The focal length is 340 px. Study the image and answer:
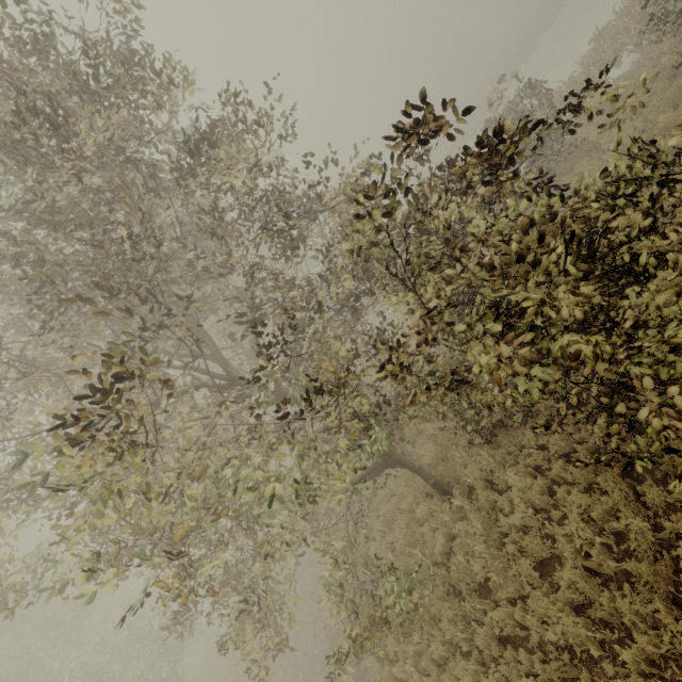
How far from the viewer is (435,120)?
291 centimetres

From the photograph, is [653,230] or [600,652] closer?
[653,230]

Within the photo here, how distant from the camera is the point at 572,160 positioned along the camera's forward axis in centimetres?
1385

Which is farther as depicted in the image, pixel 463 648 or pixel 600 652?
pixel 463 648

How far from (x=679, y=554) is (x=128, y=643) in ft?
70.5

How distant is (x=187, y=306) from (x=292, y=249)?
6.88 ft

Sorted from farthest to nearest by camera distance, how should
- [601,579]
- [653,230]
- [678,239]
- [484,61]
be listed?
1. [484,61]
2. [601,579]
3. [653,230]
4. [678,239]

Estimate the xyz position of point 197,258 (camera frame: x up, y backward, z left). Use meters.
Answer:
(1.47, -6.05, 2.54)

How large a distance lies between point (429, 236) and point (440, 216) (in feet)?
7.57

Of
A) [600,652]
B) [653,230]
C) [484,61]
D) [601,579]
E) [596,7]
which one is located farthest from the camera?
[484,61]

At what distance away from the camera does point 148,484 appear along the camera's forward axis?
10.6 feet

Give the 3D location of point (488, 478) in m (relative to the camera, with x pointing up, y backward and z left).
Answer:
(-3.36, -8.30, -3.59)

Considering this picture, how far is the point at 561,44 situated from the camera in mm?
30125

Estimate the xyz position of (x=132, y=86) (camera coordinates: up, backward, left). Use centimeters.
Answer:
(343, -460, 281)

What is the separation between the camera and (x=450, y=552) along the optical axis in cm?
816

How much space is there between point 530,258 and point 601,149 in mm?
14240

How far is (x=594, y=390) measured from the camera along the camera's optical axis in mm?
3068

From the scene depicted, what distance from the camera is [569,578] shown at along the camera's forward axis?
18.1ft

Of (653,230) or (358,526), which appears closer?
(653,230)

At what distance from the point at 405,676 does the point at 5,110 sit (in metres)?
11.3

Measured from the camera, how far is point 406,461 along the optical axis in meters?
8.57

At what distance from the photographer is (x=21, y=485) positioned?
2.70 meters
